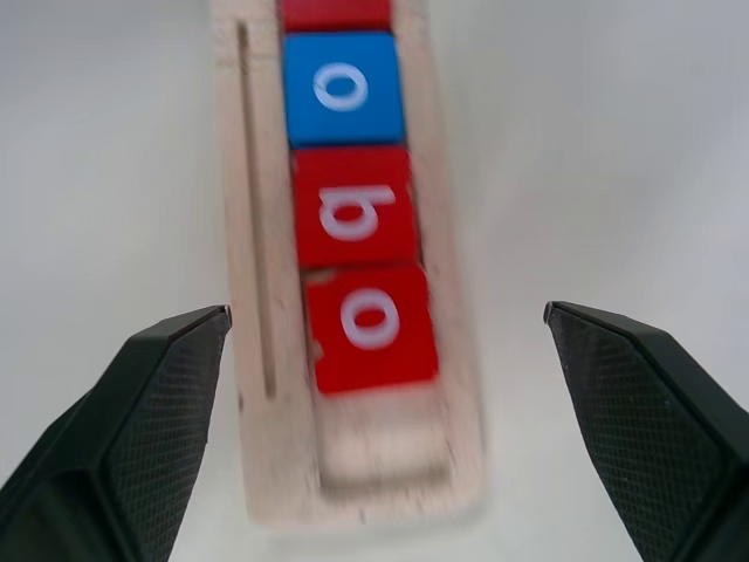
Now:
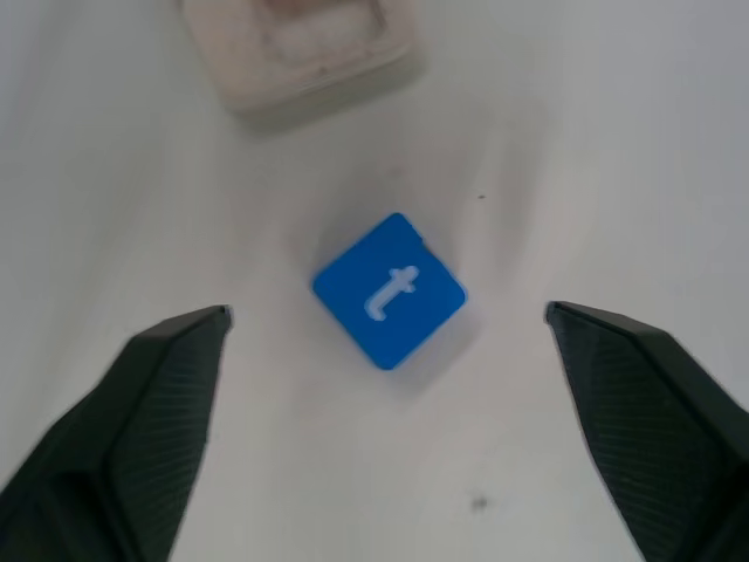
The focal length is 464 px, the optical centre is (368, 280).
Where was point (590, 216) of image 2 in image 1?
out of view
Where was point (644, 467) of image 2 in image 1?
on the gripper
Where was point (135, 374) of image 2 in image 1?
on the gripper
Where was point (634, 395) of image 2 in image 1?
on the gripper
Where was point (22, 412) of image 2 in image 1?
out of view
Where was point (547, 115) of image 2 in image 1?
out of view
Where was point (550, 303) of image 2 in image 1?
on the gripper
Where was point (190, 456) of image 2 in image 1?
on the gripper
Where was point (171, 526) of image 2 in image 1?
on the gripper
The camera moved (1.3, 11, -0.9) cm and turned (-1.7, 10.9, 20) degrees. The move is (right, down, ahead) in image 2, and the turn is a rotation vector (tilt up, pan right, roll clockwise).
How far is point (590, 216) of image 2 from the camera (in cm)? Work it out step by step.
In image 1: out of view, so can't triangulate
Depth by eye: about 15.4 cm
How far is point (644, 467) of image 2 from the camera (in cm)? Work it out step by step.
In image 1: it moves with the camera, so can't triangulate
Depth by eye: about 7.1 cm
